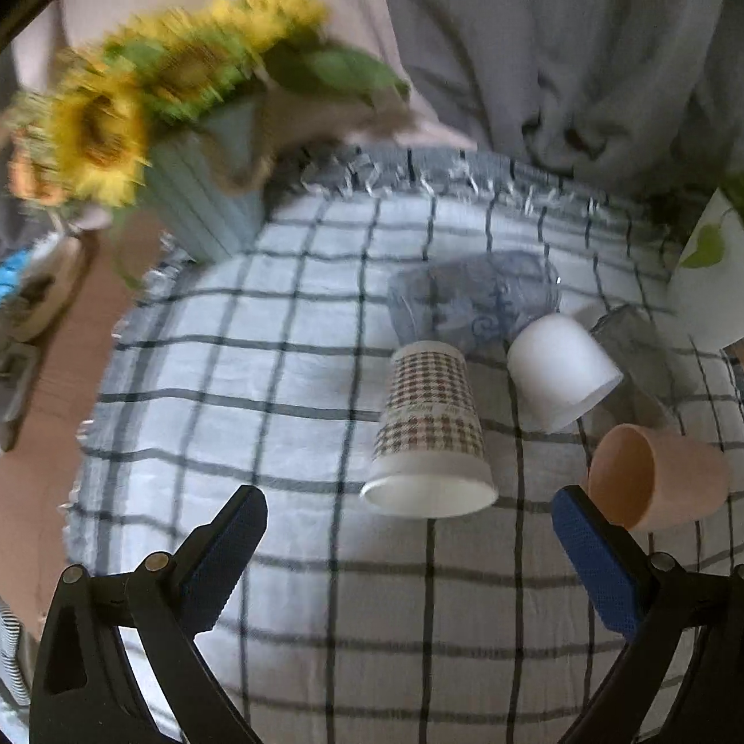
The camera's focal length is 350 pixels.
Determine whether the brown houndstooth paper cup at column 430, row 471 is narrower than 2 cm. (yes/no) no
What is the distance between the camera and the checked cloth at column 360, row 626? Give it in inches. Roughly 7.1 in.
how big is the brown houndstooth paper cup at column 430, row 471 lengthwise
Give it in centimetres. It measures roughly 10.5 cm.
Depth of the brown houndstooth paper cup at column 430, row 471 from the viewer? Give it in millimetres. Close to 158 mm.
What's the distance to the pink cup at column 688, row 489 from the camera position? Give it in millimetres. Looks like 164 mm.
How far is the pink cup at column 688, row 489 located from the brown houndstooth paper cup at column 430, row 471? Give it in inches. They're about 6.7 in apart.
